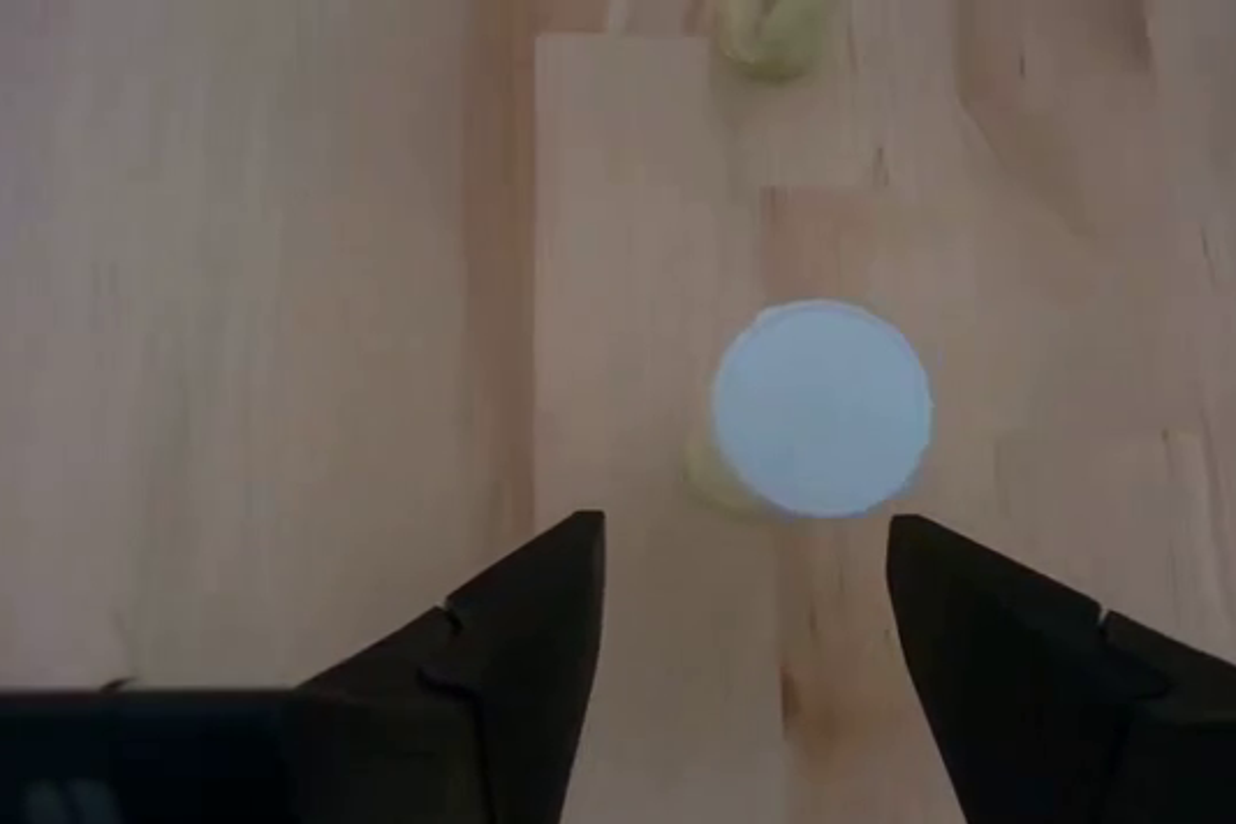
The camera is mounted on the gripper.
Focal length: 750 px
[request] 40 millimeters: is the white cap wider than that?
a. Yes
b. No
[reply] b
